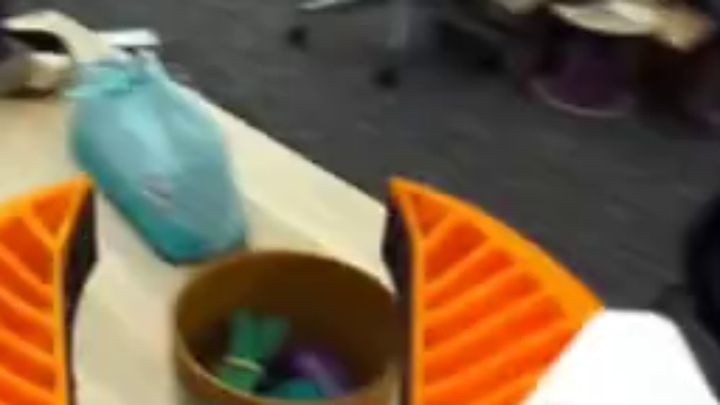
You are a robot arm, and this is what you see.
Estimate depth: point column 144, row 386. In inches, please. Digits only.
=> 27.0
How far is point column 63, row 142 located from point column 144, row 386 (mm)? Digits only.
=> 336
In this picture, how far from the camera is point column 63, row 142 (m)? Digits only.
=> 0.935
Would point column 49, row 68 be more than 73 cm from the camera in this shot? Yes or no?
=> yes
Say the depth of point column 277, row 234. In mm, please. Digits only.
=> 846
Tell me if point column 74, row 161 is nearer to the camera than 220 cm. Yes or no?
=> yes
